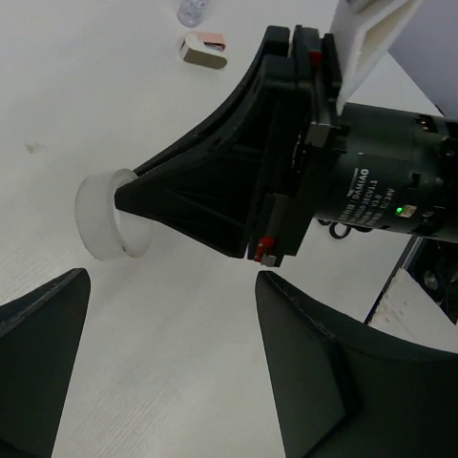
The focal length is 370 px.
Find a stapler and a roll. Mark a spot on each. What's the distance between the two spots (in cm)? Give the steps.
Stapler: at (201, 50), depth: about 48.3 cm
Roll: at (102, 230), depth: about 19.5 cm
Difference in the image plane: about 24.7 cm
Depth difference = 48.3 - 19.5 = 28.8 cm
Straight-line distance = sqrt(difference in the image plane^2 + depth difference^2) = sqrt(24.7^2 + 28.8^2) = 37.9 cm
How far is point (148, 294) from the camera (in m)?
0.402
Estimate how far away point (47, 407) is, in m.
0.107
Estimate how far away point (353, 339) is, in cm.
7.9
